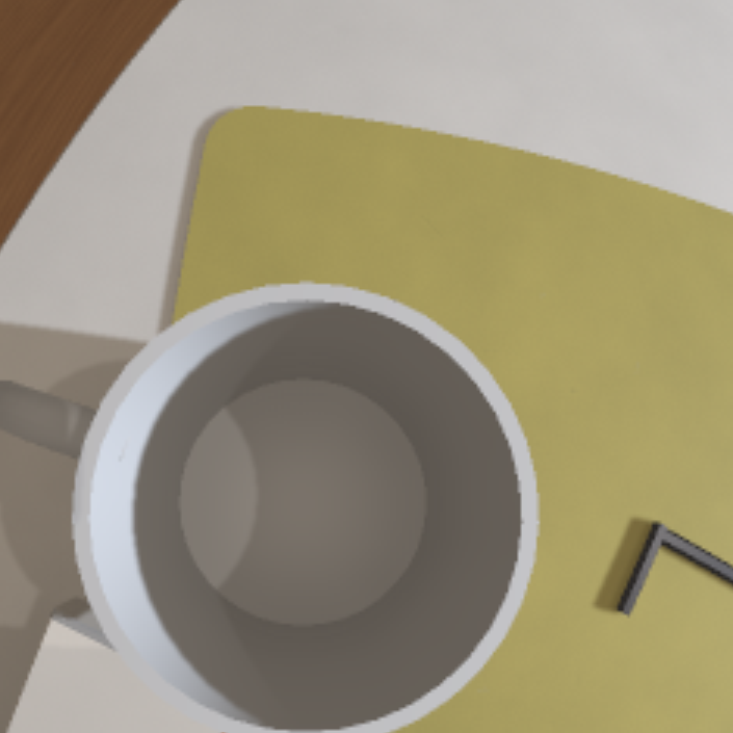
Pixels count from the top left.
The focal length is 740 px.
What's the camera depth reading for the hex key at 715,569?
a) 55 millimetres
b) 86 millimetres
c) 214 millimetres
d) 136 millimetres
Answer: c) 214 millimetres
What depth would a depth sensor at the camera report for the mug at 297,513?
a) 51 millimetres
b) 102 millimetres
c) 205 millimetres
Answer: c) 205 millimetres
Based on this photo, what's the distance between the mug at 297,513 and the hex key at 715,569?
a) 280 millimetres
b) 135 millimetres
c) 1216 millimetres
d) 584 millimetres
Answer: b) 135 millimetres
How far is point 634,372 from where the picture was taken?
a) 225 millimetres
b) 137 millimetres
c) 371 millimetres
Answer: a) 225 millimetres
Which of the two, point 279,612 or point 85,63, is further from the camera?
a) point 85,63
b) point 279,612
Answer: a) point 85,63
